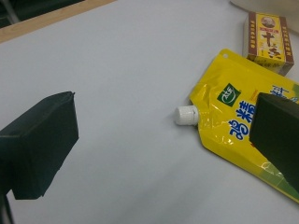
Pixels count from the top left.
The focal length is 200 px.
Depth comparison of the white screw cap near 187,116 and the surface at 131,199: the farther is the white screw cap near 187,116.
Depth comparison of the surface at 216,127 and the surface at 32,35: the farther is the surface at 32,35.
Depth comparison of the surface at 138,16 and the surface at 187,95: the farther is the surface at 138,16.
